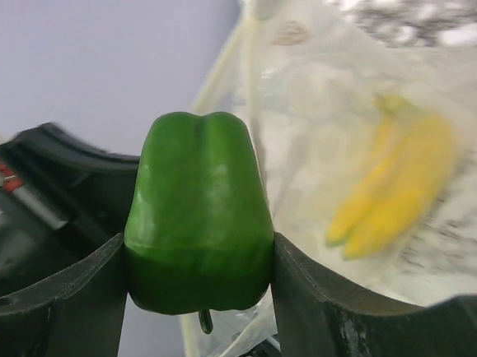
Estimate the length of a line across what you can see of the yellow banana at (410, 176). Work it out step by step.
Actual span ≈ 14.0 cm
Opposite edges: (383, 249), (435, 113)
Span in the image = sqrt((435 - 383)^2 + (249 - 113)^2) = 146 px
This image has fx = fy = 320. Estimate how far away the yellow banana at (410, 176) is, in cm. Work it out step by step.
Depth = focal length * actual span / span in the image = 320 * 14.0 / 146 = 30.7 cm
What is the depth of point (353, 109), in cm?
38.1
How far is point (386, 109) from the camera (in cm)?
34.2
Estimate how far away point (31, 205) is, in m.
0.166
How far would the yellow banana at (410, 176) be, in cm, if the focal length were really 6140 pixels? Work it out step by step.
Depth = focal length * actual span / span in the image = 6140 * 14.0 / 146 = 588.8 cm
